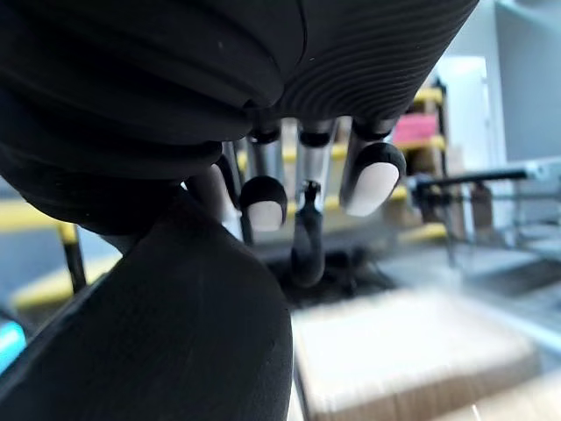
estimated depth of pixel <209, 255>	76 mm
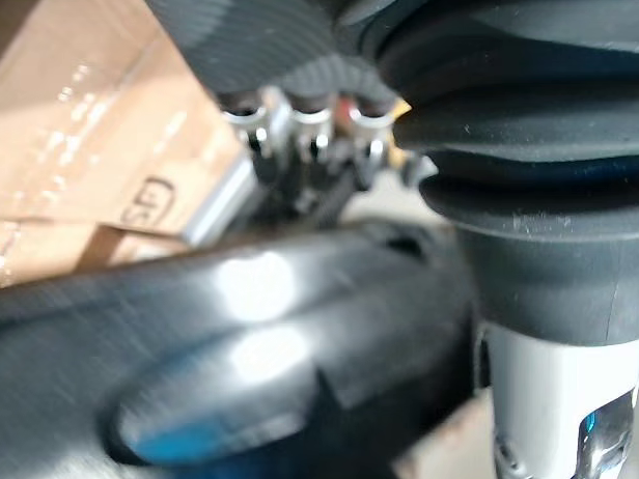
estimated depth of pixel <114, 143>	335 mm
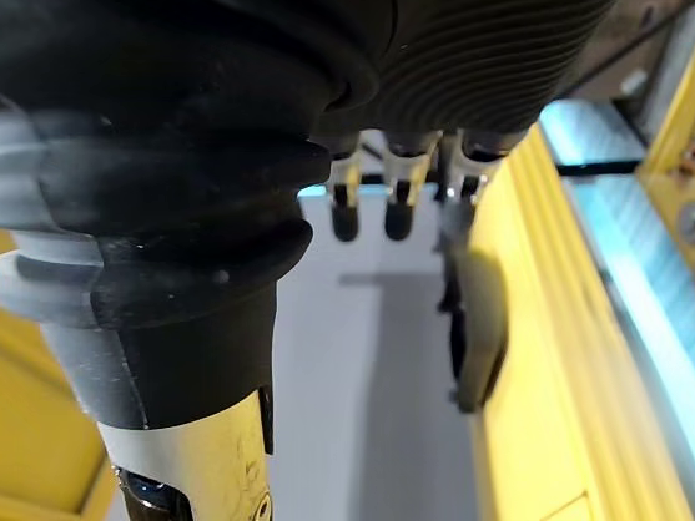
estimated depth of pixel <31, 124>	44 mm
